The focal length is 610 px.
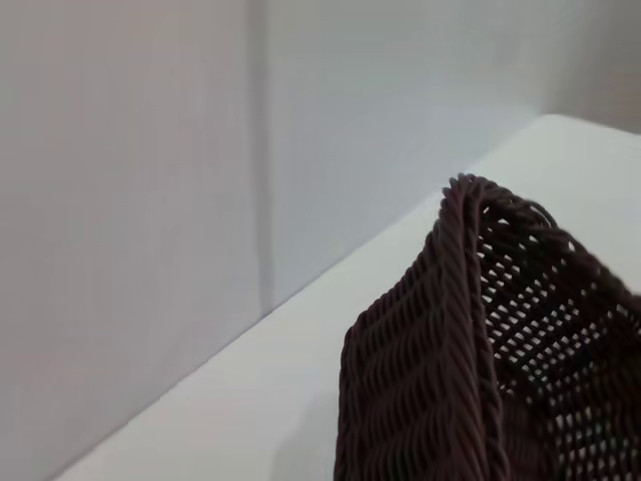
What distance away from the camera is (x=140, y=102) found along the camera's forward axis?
362 mm

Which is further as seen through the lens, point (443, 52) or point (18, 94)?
point (443, 52)

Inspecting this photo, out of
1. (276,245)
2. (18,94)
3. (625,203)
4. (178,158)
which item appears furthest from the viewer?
(625,203)

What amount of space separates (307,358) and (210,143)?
0.208m

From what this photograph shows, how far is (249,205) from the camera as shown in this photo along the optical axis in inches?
18.76

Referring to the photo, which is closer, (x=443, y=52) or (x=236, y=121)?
(x=236, y=121)

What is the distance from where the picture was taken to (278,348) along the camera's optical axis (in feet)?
1.746

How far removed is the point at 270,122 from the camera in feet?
1.488

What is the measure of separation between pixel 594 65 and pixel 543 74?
185 millimetres

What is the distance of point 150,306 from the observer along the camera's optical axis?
440mm

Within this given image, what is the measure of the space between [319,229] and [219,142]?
17.2 centimetres

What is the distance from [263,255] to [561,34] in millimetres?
537

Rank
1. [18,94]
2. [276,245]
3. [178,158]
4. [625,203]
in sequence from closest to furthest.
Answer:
[18,94]
[178,158]
[276,245]
[625,203]

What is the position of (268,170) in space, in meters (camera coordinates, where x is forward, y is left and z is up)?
(0.477, 0.035, 0.057)

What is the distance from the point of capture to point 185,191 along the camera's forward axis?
1.374ft

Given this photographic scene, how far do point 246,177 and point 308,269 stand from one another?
15.1 cm

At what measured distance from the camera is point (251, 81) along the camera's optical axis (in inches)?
16.63

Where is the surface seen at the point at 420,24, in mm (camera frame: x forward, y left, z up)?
(550, -95, 196)

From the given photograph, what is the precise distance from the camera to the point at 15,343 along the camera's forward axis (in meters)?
0.366

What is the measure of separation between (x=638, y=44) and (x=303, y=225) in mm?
680

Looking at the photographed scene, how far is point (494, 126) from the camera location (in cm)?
76.9

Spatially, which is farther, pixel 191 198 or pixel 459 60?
pixel 459 60

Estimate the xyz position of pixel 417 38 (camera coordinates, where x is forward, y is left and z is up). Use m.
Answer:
(0.555, -0.093, 0.185)
